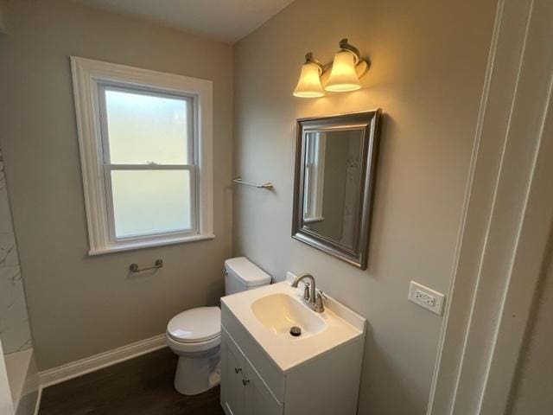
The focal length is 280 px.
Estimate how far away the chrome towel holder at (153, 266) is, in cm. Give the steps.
Endpoints: (128, 269), (163, 263)
Actual span ≈ 27.8 cm
Apparent span = √((163 - 128)² + (269 - 263)²) = 36 px
Distance = focal length · actual span / apparent span = 280 · 27.8 / 36 = 216.2 cm
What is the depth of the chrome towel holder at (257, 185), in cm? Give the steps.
Endpoints: (232, 179), (273, 187)
Actual span ≈ 32.0 cm
Apparent span = √((273 - 232)² + (187 - 179)²) = 42 px
Distance = focal length · actual span / apparent span = 280 · 32.0 / 42 = 213.3 cm
